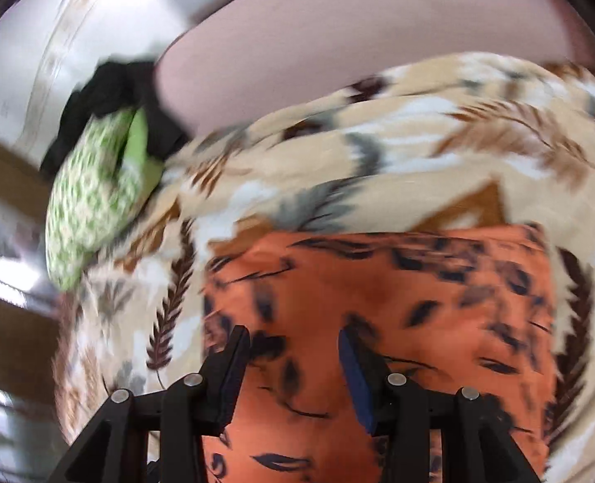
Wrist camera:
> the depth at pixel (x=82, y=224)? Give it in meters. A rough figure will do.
0.35 m
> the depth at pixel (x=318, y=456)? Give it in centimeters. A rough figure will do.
10 cm
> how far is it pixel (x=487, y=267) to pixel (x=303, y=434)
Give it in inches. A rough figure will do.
5 in
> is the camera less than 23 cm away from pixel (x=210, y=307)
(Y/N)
Y
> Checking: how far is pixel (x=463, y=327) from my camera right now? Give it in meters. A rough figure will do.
0.10 m
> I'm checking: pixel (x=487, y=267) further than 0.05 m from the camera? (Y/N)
Y
